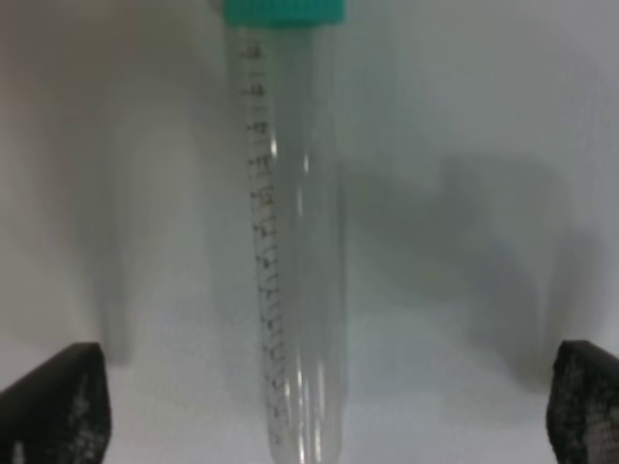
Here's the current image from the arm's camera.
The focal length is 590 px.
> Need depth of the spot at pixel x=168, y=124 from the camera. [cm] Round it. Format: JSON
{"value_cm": 11}
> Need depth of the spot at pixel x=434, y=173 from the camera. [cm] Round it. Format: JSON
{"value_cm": 12}
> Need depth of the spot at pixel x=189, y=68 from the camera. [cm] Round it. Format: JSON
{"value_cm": 11}
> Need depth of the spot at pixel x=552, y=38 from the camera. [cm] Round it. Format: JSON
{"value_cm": 11}
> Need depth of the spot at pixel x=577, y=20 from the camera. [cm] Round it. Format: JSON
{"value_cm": 11}
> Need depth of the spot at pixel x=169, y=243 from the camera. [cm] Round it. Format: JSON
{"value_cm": 12}
